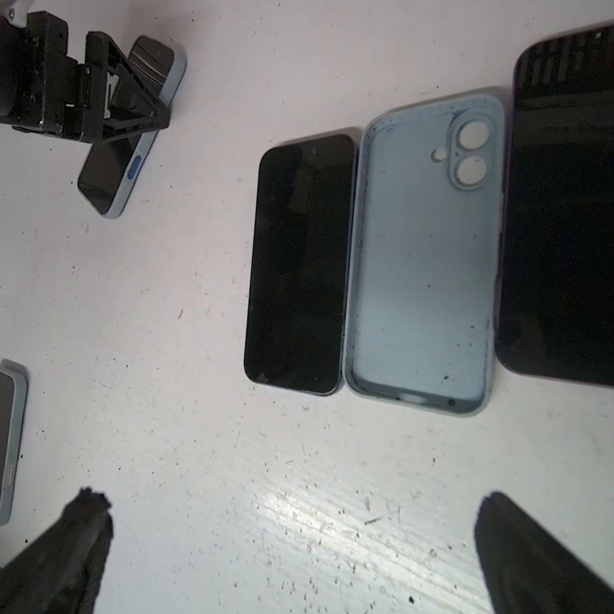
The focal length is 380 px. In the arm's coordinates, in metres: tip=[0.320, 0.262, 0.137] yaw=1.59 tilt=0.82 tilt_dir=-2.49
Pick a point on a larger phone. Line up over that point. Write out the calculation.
Larger phone: pixel (612, 201)
Where the gripper would land: (417, 433)
Offset right in the image ≈ 0.090 m
Offset up in the image ≈ 0.097 m
Image right, in the arm's axes = (cos(yaw), sin(yaw)) = (cos(1.59), sin(1.59)) = (-0.019, 1.000)
Image up, in the arm's axes = (-sin(yaw), cos(yaw)) = (-1.000, -0.019)
Move = offset right * image right + offset up * image up = 0.090 * (-0.019, 1.000) + 0.097 * (-1.000, -0.019) = (-0.099, 0.088) m
New position = tip + move = (0.320, 0.262) + (-0.099, 0.088) = (0.221, 0.350) m
Length of the move = sqrt((-0.099)^2 + 0.088^2) = 0.132 m
Lined up already (within 0.02 m)? 0.132 >= 0.02, so no
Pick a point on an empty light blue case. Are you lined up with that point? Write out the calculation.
Empty light blue case: pixel (421, 259)
Where the gripper would land: (417, 433)
Offset right in the image ≈ 0.009 m
Offset up in the image ≈ 0.086 m
Image right, in the arm's axes = (cos(yaw), sin(yaw)) = (cos(1.59), sin(1.59)) = (-0.019, 1.000)
Image up, in the arm's axes = (-sin(yaw), cos(yaw)) = (-1.000, -0.019)
Move = offset right * image right + offset up * image up = 0.009 * (-0.019, 1.000) + 0.086 * (-1.000, -0.019) = (-0.086, 0.007) m
New position = tip + move = (0.320, 0.262) + (-0.086, 0.007) = (0.234, 0.269) m
Length of the move = sqrt((-0.086)^2 + 0.007^2) = 0.086 m
Lined up (within 0.02 m)? 0.086 >= 0.02, so no
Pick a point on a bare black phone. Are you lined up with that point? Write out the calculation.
Bare black phone: pixel (297, 265)
Where the gripper would land: (417, 433)
Offset right in the image ≈ -0.064 m
Offset up in the image ≈ 0.091 m
Image right, in the arm's axes = (cos(yaw), sin(yaw)) = (cos(1.59), sin(1.59)) = (-0.019, 1.000)
Image up, in the arm's axes = (-sin(yaw), cos(yaw)) = (-1.000, -0.019)
Move = offset right * image right + offset up * image up = -0.064 * (-0.019, 1.000) + 0.091 * (-1.000, -0.019) = (-0.090, -0.066) m
New position = tip + move = (0.320, 0.262) + (-0.090, -0.066) = (0.230, 0.196) m
Length of the move = sqrt((-0.090)^2 + (-0.066)^2) = 0.112 m
Lined up (within 0.02 m)? 0.112 >= 0.02, so no
